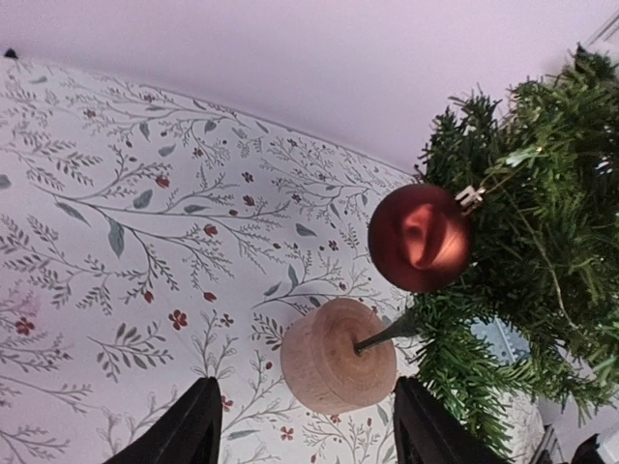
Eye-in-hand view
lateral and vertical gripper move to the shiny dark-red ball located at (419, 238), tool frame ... right: 4.2 cm; up: 3.2 cm
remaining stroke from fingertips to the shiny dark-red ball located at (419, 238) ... 4.5 cm
